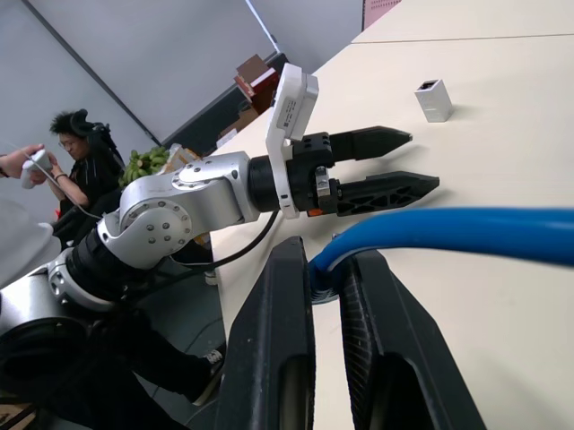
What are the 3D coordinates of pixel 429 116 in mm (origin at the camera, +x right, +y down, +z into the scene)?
(135, -92, 324)

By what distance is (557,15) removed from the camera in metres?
0.323

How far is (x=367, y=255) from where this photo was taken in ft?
0.264

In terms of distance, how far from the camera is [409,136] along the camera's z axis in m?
0.310

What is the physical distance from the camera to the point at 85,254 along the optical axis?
278mm

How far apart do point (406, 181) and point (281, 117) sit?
98mm

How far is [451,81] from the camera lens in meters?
0.354

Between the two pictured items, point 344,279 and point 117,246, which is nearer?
point 344,279

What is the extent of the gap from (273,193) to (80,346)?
0.206m

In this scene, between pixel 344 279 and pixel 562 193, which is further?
pixel 562 193

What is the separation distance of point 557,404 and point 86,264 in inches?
11.80

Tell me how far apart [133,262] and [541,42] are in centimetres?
39.9

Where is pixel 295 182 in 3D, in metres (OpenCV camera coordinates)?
(0.010, -0.025, 0.266)

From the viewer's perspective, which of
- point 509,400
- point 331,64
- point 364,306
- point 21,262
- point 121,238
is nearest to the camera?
point 364,306

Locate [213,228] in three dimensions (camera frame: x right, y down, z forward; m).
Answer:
(-0.055, 0.011, 0.285)

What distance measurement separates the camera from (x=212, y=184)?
26.7 centimetres

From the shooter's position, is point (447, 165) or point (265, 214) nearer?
point (447, 165)

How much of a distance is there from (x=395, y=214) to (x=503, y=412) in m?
0.143

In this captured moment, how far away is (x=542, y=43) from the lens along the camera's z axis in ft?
1.015

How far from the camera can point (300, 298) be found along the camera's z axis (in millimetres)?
69

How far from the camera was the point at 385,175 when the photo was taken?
0.849 ft

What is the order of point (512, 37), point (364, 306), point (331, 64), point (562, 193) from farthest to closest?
point (331, 64) → point (512, 37) → point (562, 193) → point (364, 306)

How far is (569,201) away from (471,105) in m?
0.145
